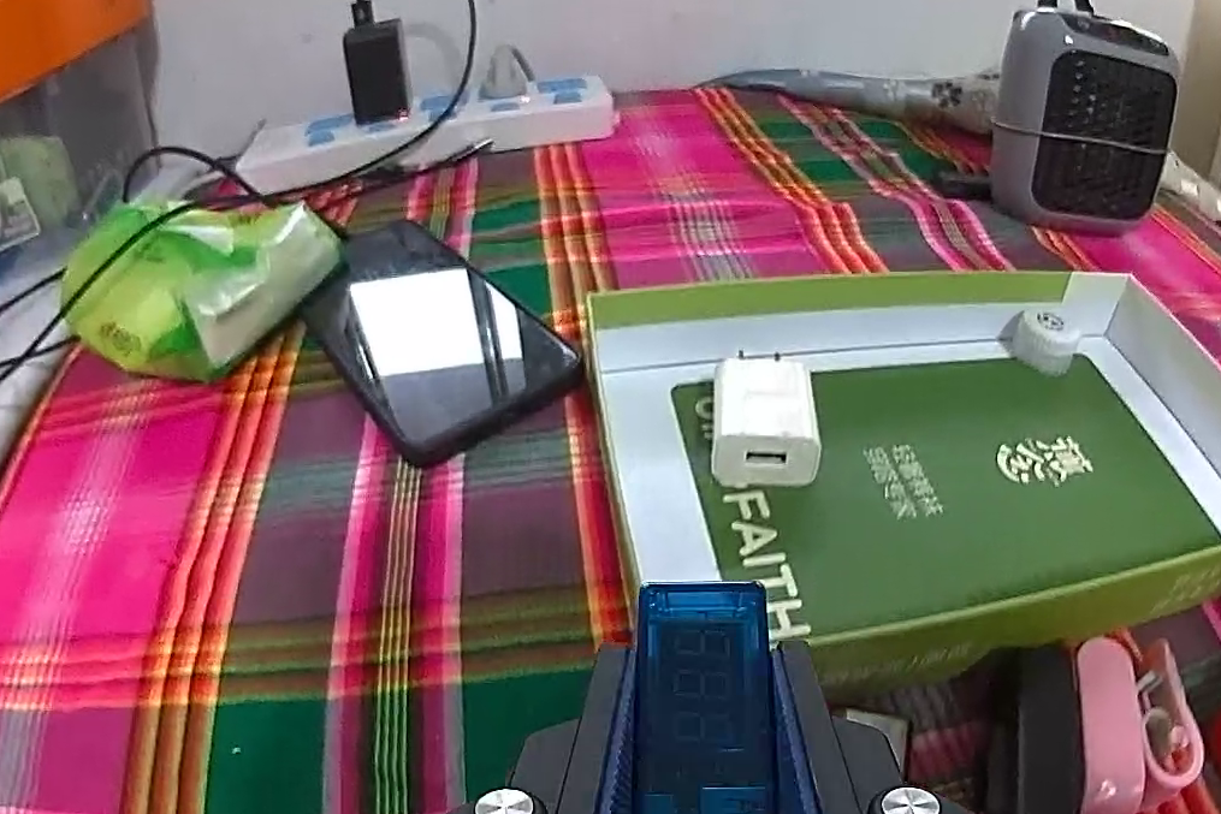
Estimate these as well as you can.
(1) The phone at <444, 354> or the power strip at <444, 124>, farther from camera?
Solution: That's the power strip.
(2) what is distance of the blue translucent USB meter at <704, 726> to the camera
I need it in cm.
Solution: The depth is 10.6 centimetres.
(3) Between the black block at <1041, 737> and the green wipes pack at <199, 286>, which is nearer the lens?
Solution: I'd say the black block.
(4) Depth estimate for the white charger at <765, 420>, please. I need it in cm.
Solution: It's roughly 22.3 centimetres from the lens.
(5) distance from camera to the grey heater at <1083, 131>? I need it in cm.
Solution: 33.4 centimetres.
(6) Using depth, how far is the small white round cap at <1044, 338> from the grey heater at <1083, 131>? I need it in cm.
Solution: About 16.5 centimetres apart.
